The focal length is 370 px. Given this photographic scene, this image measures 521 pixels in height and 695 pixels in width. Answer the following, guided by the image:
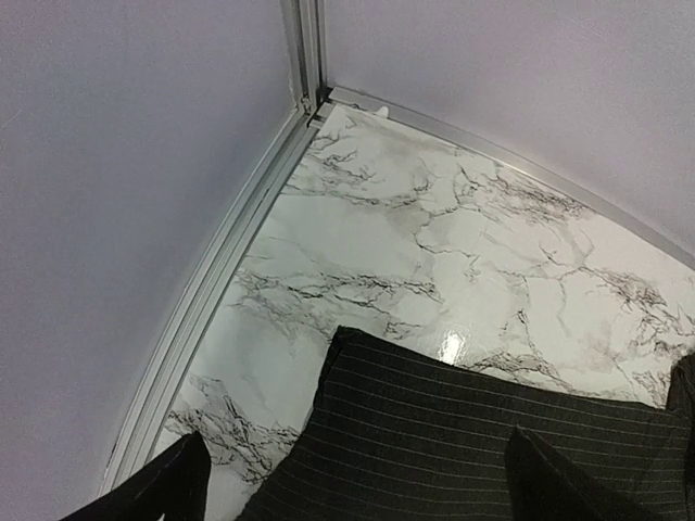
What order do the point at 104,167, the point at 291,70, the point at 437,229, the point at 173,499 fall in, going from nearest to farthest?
the point at 173,499 → the point at 104,167 → the point at 437,229 → the point at 291,70

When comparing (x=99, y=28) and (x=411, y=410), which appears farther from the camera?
(x=411, y=410)

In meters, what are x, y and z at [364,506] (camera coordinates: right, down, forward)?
(0.008, 0.184, 0.242)

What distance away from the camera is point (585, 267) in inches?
12.70

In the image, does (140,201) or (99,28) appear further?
(140,201)

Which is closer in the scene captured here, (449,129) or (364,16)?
(364,16)

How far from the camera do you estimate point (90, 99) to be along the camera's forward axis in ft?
0.495

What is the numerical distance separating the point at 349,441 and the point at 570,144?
35.1cm

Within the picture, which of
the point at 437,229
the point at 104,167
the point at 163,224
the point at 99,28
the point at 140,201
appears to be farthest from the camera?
the point at 437,229

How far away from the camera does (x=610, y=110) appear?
257 millimetres

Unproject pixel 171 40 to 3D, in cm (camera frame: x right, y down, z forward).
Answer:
(-12.0, -14.9, 18.8)

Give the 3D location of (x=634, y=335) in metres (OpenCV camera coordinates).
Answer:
(0.292, 0.071, 0.300)

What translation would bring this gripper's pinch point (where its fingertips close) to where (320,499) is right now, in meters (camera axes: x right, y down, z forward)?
(-0.027, 0.125, 0.149)

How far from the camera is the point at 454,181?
348 mm

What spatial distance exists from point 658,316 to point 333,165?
15.39 inches

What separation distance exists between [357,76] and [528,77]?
18.6 cm

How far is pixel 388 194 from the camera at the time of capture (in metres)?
0.341

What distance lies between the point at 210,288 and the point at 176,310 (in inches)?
1.50

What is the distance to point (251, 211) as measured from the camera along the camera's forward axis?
0.337 m

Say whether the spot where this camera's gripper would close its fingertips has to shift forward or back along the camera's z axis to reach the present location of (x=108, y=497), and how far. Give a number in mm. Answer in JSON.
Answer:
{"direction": "back", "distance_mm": 38}

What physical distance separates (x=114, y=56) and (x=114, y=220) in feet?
0.349

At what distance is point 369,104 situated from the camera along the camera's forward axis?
382 mm

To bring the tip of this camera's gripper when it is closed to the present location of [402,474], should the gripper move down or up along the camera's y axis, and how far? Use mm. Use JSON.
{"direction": "down", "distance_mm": 107}

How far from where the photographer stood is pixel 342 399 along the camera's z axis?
27.4 centimetres

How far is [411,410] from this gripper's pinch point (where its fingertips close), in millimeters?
192

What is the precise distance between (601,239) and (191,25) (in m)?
0.424

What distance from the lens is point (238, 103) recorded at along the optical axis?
29.9 centimetres
